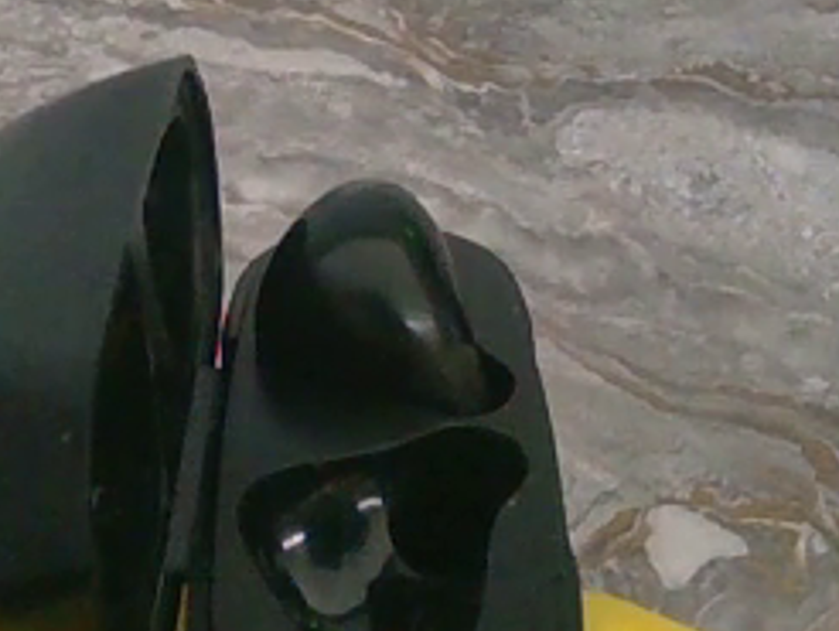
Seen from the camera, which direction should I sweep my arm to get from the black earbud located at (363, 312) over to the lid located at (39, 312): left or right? Left
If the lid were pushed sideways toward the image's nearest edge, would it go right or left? Left
